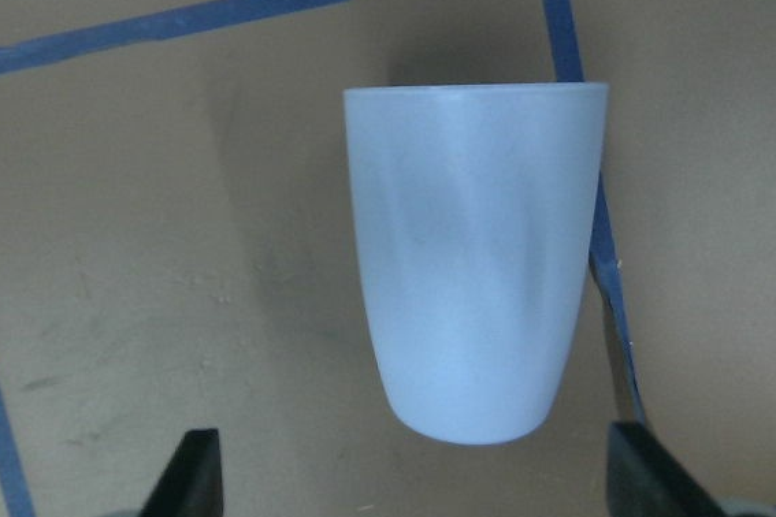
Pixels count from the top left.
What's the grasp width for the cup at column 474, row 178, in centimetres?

It measures about 6.8 centimetres.

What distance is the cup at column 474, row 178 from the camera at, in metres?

0.167 metres, roughly.

